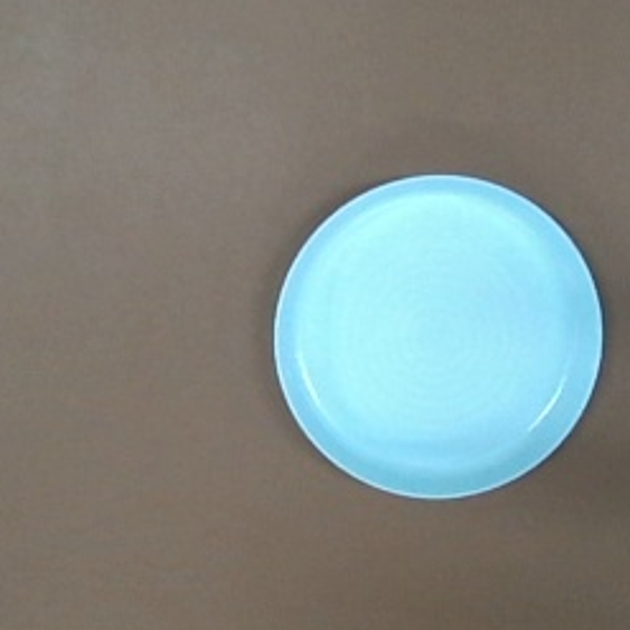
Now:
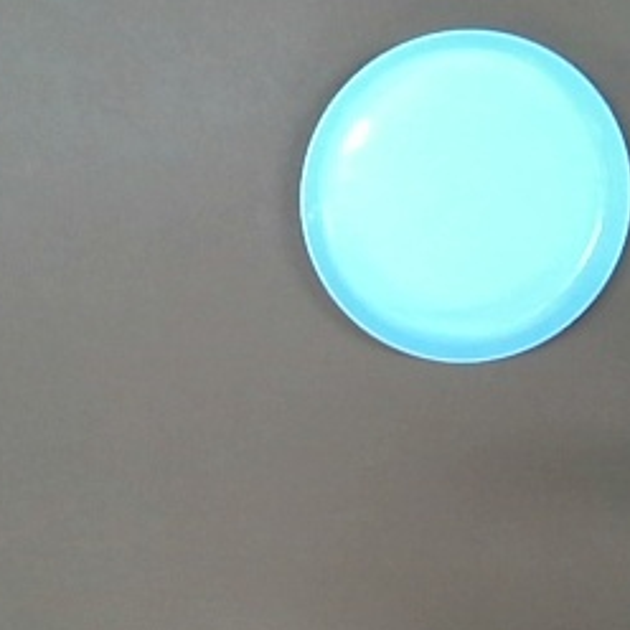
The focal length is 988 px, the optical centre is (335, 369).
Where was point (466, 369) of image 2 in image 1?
[426, 503]
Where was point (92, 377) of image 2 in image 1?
[51, 489]
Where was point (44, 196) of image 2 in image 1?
[11, 307]
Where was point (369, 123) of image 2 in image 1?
[347, 256]
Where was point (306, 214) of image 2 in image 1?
[279, 339]
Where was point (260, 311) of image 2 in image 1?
[227, 432]
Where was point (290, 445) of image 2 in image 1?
[251, 566]
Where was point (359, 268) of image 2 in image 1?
[329, 397]
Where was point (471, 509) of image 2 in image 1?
out of view
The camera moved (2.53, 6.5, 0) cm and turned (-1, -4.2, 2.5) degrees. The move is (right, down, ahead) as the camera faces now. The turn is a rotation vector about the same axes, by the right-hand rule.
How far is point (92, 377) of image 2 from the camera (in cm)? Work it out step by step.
Same point in image 1: (51, 489)
Lens distortion: small
With the camera's turn undone = (51, 489) rotated by (1, 4.2, -2.5) degrees = (133, 480)
Parallax in y = 480 - 377 = 103 px
Pixels from centre = 480 - 369 = 111 px
Depth = (focal length × move down - pixels from centre × move ahead) / parallax = (988 × 6.5 - 111 × 0) / 103 = (6422 - 0) / 103 = 6422 / 103 = 62.3 cm
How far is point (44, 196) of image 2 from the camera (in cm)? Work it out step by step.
Same point in image 1: (11, 307)
Lens distortion: small
With the camera's turn undone = (11, 307) rotated by (1, 4.2, -2.5) degrees = (86, 304)
Parallax in y = 304 - 196 = 108 px
Pixels from centre = 304 - 369 = -65 px
Depth = (focal length × move down - pixels from centre × move ahead) / parallax = (988 × 6.5 - (-65) × 0) / 108 = (6422 - 0) / 108 = 6422 / 108 = 59.5 cm
